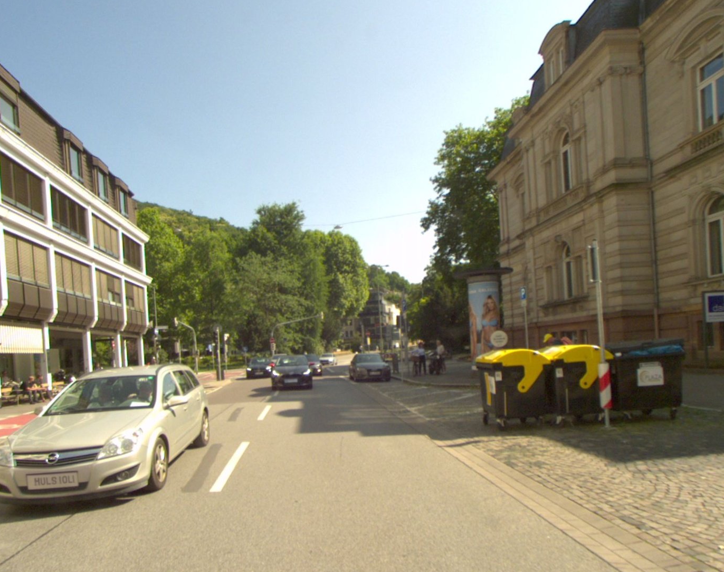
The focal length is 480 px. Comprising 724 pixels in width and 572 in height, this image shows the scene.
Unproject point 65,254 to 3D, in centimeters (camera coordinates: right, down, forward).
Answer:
(-1520, -157, 2402)

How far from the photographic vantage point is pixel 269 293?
6666 centimetres

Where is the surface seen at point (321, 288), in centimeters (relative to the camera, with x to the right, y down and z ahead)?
(-704, 82, 7902)

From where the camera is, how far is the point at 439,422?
10.6 metres

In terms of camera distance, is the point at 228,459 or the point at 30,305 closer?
the point at 228,459

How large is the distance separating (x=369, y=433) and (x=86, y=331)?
23.2 metres

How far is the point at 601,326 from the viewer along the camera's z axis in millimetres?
19005

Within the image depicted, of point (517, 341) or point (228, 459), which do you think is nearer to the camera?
point (228, 459)

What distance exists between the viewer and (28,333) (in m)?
20.7

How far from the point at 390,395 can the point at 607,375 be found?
9.48 meters

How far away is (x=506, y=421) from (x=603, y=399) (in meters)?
1.60

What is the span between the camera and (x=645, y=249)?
18.4 metres

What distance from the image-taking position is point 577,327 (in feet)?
68.6

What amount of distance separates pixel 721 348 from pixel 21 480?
59.6ft

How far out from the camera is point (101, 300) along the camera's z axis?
27.9 m

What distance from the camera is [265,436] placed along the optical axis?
947 cm

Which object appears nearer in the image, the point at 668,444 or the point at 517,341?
the point at 668,444

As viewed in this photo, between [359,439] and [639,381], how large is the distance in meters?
4.96

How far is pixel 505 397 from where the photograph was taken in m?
8.42

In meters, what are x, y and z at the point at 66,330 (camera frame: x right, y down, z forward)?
(-15.60, 2.33, 24.09)

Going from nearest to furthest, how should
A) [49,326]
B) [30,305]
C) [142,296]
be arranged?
[30,305]
[49,326]
[142,296]

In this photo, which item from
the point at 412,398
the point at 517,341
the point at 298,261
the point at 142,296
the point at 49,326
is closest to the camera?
the point at 412,398

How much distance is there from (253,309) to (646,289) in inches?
2115
